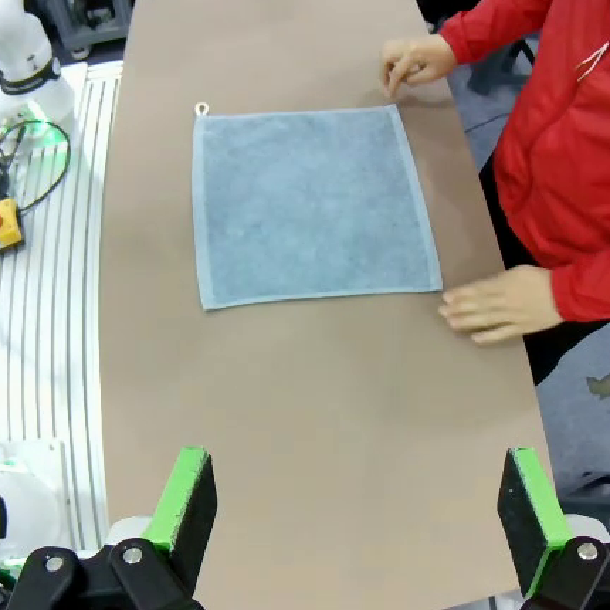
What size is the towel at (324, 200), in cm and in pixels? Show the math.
Actual size ≈ 35.4 cm
Opposite edges: (192, 211), (421, 192)
Size in the image = sqrt((421 - 192)^2 + (211 - 192)^2) = 230 px
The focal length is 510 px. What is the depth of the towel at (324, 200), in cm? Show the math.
Distance from the camera = focal length * actual size / size in the image = 510 * 35.4 / 230 = 78.5 cm
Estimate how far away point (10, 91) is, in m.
0.775
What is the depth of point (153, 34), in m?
0.836
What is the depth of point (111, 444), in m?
0.612
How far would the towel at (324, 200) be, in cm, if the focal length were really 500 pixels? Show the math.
Distance from the camera = focal length * actual size / size in the image = 500 * 35.4 / 230 = 77.0 cm
